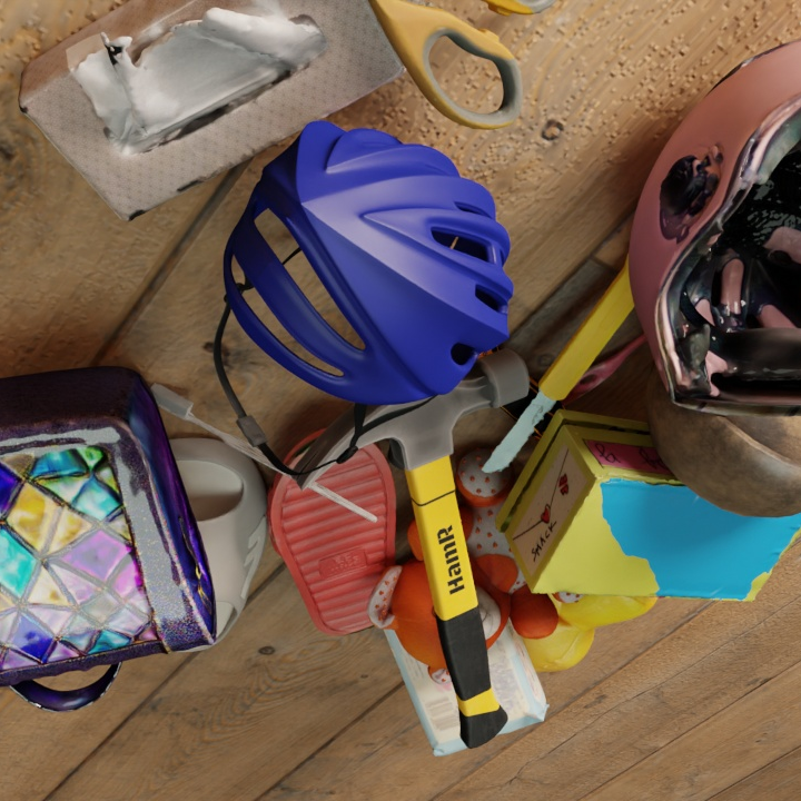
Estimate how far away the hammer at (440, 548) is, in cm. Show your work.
Edge pixels: (480, 356), (480, 745)
Real span across the line of sight: about 28.1 cm
Span in pixels = 745 - 356 = 389 px
Focal length: about 1020 px
Distance from the camera = focal length * real span / span in pixels = 1020 * 28.1 / 389 = 73.7 cm
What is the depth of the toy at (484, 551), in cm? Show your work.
Edge pixels: (464, 454), (576, 663)
Real span across the line of sight: about 19.4 cm
Span in pixels = sqrt((576 - 464)^2 + (663 - 454)^2) = 237 px
Distance from the camera = focal length * real span / span in pixels = 1020 * 19.4 / 237 = 83.5 cm
